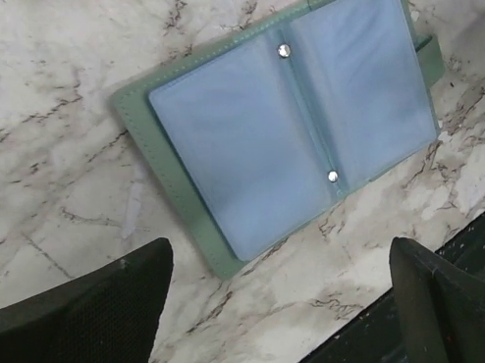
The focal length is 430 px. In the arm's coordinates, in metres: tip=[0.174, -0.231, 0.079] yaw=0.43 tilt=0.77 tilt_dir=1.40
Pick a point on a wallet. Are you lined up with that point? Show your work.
Wallet: at (270, 122)
Spot straight below the gripper: (219, 201)
Gap right in the image ≈ 0.027 m
Gap up in the image ≈ 0.037 m
Image right, in the arm's axes = (cos(yaw), sin(yaw)) = (cos(0.43), sin(0.43)) = (0.909, 0.417)
Image up, in the arm's axes = (-sin(yaw), cos(yaw)) = (-0.417, 0.909)
Move = gap right × image right + gap up × image up = 0.027 × (0.909, 0.417) + 0.037 × (-0.417, 0.909) = (0.009, 0.045) m
New position = tip + move = (0.174, -0.231) + (0.009, 0.045) = (0.183, -0.186) m
Distance to move = √(0.009² + 0.045²) = 0.046 m
Lined up (within 0.02 m)? 0.046 ≥ 0.02, so no
